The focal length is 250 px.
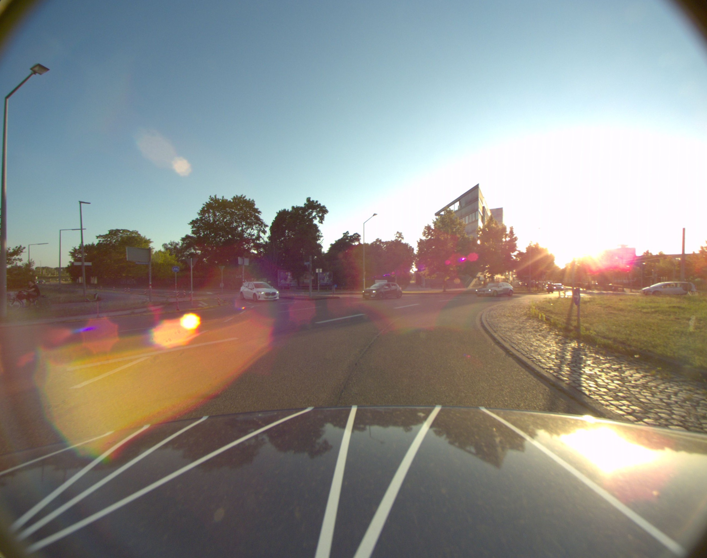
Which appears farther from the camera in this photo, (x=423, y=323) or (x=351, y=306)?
(x=351, y=306)

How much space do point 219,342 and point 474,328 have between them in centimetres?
782

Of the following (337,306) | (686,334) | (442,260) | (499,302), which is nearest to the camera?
(686,334)

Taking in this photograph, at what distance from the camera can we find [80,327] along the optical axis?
382 inches

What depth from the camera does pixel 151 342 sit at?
7.09 m

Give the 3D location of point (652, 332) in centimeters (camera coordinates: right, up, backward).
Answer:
(748, -127, -625)

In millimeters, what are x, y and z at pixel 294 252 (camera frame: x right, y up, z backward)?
(-10678, 5103, -44217)

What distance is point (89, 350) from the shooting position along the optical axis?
629cm

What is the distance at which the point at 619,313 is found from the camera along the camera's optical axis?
9.59m

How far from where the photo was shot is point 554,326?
24.9 ft

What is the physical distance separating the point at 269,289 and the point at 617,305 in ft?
69.2

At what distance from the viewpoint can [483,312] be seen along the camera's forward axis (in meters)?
12.2

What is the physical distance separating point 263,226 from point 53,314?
49.5 metres

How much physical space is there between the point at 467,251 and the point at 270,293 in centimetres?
2767

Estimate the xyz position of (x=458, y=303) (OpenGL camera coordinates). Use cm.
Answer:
(729, -150, -1741)

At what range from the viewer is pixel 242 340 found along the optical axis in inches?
281

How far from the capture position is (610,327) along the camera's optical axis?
700 centimetres

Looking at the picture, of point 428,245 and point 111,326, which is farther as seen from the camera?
point 428,245

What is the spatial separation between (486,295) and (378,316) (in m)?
19.0

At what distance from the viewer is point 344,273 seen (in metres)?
50.5

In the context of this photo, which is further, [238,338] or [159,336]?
[159,336]

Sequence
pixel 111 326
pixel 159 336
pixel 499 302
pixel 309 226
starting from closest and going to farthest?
1. pixel 159 336
2. pixel 111 326
3. pixel 499 302
4. pixel 309 226

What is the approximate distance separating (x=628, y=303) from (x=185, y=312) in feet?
78.3
